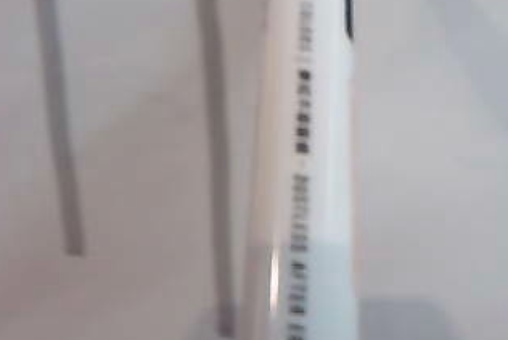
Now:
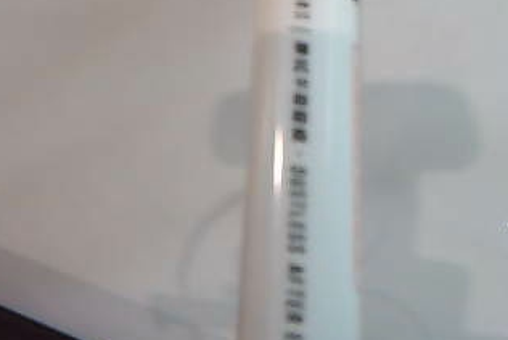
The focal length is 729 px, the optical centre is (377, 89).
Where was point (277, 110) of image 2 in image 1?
moved
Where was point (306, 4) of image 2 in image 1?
moved
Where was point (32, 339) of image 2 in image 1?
out of view
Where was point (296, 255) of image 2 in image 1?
moved
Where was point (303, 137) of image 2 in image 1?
moved
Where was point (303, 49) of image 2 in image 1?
moved
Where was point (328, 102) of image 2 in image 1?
moved
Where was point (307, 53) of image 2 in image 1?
moved
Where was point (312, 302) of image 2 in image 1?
moved
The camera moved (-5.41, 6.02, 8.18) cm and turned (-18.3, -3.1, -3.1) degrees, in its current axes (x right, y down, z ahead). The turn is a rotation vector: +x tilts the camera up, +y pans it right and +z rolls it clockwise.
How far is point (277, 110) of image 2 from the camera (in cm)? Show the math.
Same point in image 1: it moved, so can't triangulate
Depth by eye ≈ 9.3 cm
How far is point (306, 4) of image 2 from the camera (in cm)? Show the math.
Same point in image 1: it moved, so can't triangulate
Depth by eye ≈ 9.8 cm
